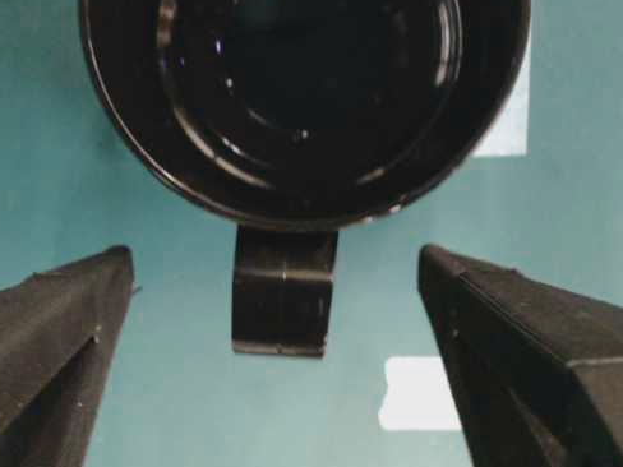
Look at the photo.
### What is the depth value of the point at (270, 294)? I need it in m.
0.131

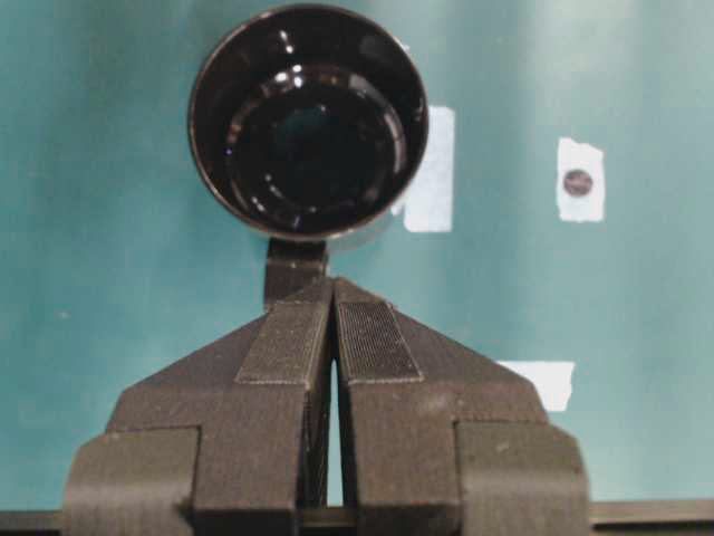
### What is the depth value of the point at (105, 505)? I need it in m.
0.071

